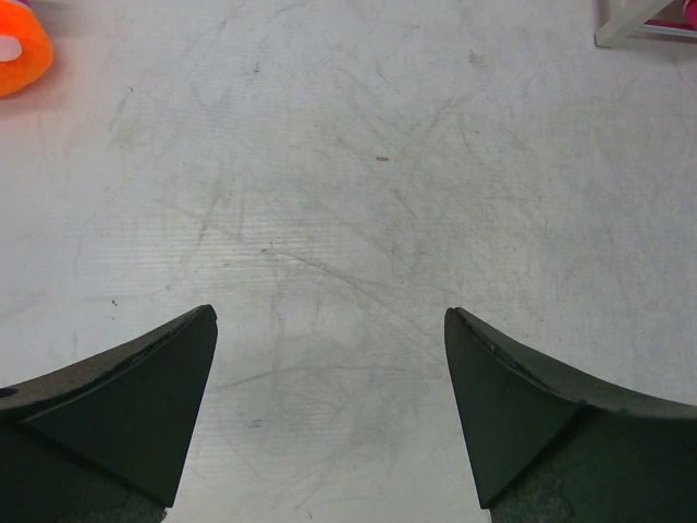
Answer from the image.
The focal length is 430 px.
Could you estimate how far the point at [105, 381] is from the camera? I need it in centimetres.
8.2 cm
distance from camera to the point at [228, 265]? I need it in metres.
0.325 m
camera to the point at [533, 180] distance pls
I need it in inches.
14.9 in
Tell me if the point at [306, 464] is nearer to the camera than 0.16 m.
No
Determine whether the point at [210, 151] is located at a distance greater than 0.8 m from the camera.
No
